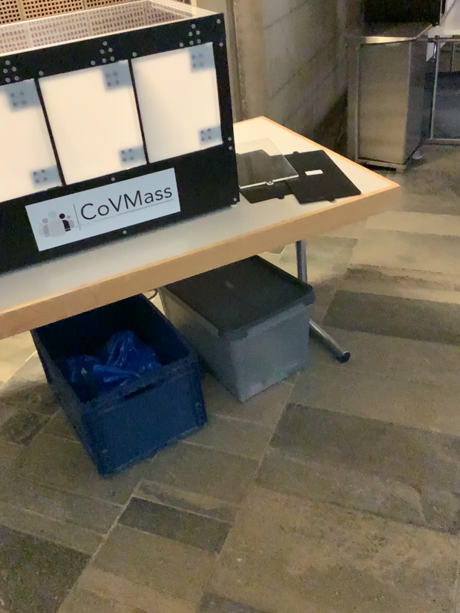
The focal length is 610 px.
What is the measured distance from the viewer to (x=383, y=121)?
3.63 m

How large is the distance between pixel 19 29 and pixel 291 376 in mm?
1430

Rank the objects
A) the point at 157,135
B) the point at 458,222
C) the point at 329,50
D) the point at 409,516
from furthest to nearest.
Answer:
the point at 329,50
the point at 458,222
the point at 409,516
the point at 157,135

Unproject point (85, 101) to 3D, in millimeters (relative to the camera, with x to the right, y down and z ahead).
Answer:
(-349, -496, 1460)

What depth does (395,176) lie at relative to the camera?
361 cm

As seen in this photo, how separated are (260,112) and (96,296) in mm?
2173

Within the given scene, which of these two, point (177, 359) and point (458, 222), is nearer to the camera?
point (177, 359)

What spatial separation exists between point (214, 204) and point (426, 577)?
1137mm

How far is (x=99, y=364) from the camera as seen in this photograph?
221 centimetres

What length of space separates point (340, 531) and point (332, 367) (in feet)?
2.31

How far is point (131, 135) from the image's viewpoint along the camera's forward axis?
155cm

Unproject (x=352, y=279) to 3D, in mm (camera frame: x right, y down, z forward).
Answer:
(552, -124, 2759)

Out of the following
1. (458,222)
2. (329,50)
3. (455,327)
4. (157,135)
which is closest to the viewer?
(157,135)

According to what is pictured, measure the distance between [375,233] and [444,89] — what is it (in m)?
1.55

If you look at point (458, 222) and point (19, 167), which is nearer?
point (19, 167)

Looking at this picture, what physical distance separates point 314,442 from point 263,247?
0.69 m

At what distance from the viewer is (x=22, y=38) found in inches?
62.6

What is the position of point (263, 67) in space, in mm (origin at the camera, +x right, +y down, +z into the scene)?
(189, -1352, 3414)

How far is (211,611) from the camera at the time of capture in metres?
1.56

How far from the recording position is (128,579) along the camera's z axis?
1644mm

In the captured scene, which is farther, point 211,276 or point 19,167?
point 211,276

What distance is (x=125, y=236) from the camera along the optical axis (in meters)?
1.71

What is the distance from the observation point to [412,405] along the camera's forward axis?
2.07 metres
